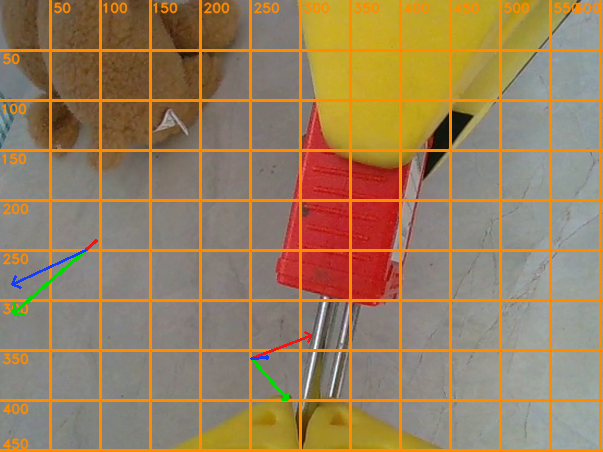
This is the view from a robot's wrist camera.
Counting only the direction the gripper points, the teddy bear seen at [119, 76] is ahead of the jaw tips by twenty-seven centimetres.
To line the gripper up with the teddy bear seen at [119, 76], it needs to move thirteen centimetres left.
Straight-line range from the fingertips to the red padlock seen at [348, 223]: five centimetres.
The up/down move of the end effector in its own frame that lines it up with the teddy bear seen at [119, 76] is six centimetres up.
